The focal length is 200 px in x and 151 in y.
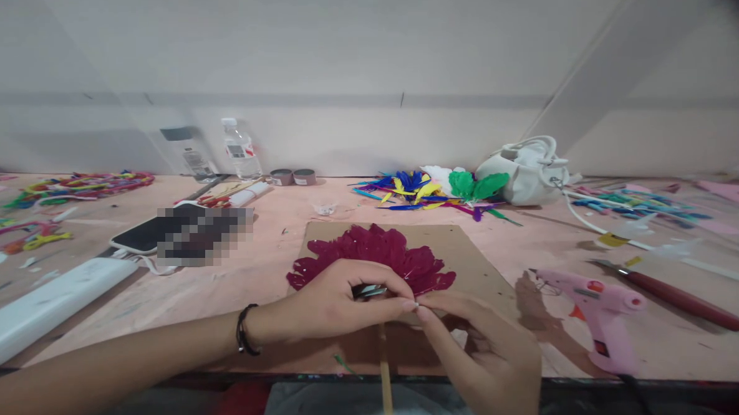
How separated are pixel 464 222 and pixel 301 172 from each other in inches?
18.21

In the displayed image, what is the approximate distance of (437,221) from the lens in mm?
456

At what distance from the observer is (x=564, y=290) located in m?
0.276

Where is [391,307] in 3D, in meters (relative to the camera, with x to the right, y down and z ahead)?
(0.018, 0.109, 0.169)

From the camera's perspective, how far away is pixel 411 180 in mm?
593

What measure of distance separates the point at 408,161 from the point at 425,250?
39.9cm

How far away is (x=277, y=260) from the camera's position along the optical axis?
325 millimetres

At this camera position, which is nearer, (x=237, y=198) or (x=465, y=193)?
(x=237, y=198)

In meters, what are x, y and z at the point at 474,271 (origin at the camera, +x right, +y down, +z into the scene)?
(0.163, 0.134, 0.333)

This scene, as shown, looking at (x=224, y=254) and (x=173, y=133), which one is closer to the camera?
(x=224, y=254)

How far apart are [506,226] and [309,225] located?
1.376 ft

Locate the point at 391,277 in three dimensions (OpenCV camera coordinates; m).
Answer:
(0.020, 0.086, 0.190)

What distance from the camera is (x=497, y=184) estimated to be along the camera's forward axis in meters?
0.513

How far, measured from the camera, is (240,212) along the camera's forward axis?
0.374 m

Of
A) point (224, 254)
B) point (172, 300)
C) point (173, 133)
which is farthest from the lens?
point (173, 133)

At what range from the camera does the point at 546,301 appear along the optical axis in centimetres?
30.4

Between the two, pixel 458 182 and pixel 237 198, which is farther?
pixel 458 182

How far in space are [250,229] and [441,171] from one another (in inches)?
21.52

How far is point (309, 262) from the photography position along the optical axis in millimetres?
321

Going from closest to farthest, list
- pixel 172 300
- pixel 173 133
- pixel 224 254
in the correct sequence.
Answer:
pixel 172 300, pixel 224 254, pixel 173 133

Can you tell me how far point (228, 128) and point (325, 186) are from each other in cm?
30.8

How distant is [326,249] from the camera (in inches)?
13.43

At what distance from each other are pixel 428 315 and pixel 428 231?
0.253 metres
